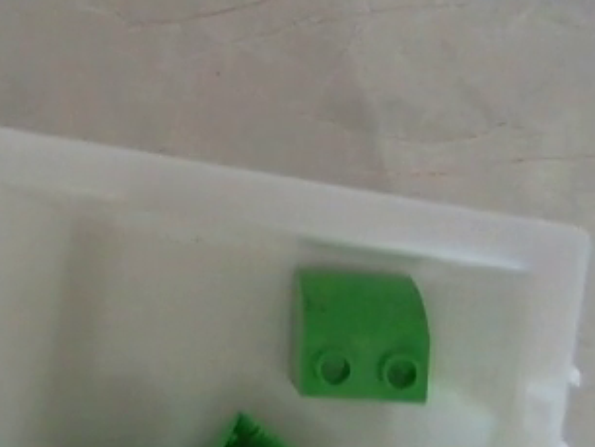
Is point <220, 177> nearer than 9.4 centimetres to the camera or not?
no
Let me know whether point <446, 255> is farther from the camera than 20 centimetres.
no
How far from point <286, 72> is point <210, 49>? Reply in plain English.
distance from point <210, 49> to point <286, 72> is roughly 2.3 centimetres
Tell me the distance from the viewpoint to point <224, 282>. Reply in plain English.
The image puts point <224, 282> at a depth of 21.5 centimetres.
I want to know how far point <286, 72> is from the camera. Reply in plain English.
From the viewpoint of this photo, point <286, 72> is 22.4 centimetres away.
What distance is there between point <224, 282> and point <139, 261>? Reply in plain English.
Point <139, 261> lies at a distance from point <224, 282> of about 2.5 centimetres.
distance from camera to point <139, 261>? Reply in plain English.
The z-distance from the camera to point <139, 261> is 21.3 centimetres.
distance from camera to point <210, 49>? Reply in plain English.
The z-distance from the camera to point <210, 49> is 22.2 centimetres.
